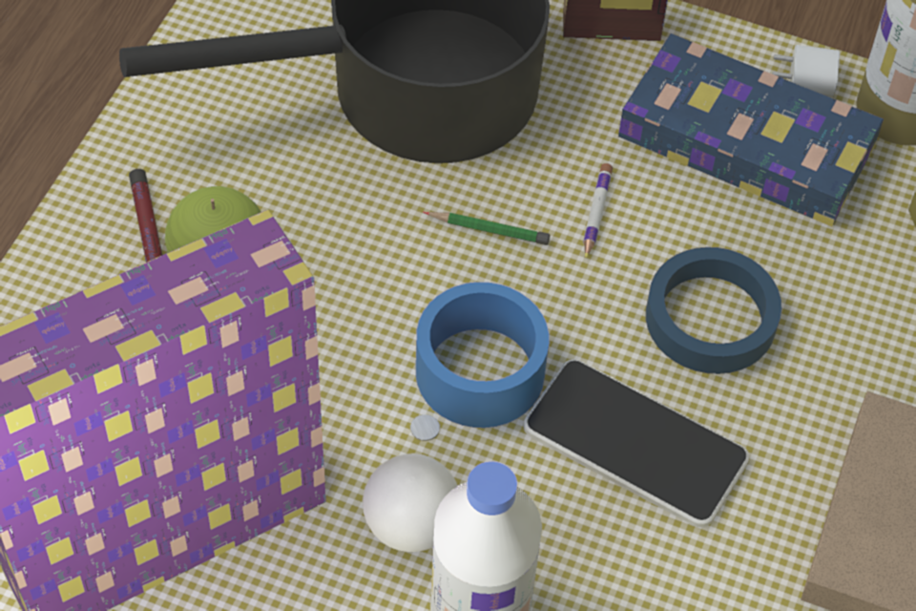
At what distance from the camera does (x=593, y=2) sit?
156.2 centimetres

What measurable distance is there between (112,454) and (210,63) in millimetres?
395

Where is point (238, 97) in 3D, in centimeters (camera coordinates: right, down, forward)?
(-17.8, -16.8, 154.9)

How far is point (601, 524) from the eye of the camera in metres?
1.339

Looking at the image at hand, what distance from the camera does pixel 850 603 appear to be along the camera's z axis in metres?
1.289

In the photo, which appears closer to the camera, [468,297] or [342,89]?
[468,297]

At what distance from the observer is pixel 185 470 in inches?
47.43

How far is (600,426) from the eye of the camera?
137.5cm

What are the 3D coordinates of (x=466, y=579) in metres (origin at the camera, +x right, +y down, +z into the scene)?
(0.005, 0.170, 1.191)

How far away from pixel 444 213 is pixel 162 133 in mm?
239

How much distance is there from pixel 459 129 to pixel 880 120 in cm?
33.3

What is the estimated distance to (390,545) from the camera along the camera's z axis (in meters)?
1.294

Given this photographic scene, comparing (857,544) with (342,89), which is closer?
(857,544)

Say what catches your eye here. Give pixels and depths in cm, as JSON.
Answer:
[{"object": "plug", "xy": [813, 69], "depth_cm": 155.5}, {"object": "coin", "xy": [425, 428], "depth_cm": 137.6}]

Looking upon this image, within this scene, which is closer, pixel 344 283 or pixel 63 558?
pixel 63 558

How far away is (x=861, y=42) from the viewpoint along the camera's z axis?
2882 mm

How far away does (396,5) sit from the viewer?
159.0 cm

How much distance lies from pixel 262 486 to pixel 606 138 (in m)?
0.442
